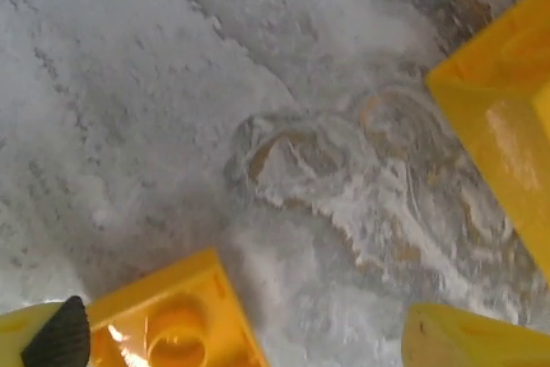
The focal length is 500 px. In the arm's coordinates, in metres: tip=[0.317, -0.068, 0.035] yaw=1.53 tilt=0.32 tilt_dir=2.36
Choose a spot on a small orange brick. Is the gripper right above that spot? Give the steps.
Small orange brick: pixel (177, 352)
Where the gripper would land: (230, 303)
Gap right in the picture ~ -0.011 m
Gap up in the picture ~ -0.011 m
Picture right, in the arm's axes = (cos(yaw), sin(yaw)) = (cos(1.53), sin(1.53)) = (0.041, 0.999)
Picture up, in the arm's axes = (-sin(yaw), cos(yaw)) = (-0.999, 0.041)
Move = gap right * picture right + gap up * picture up = -0.011 * (0.041, 0.999) + (-0.011) * (-0.999, 0.041) = (0.011, -0.011) m
Goal = tip + move = (0.317, -0.068) + (0.011, -0.011) = (0.328, -0.079) m
Distance to move = sqrt(0.011**2 + (-0.011)**2) = 0.016 m
Lined up (within 0.02 m)? 0.016 < 0.02, so yes
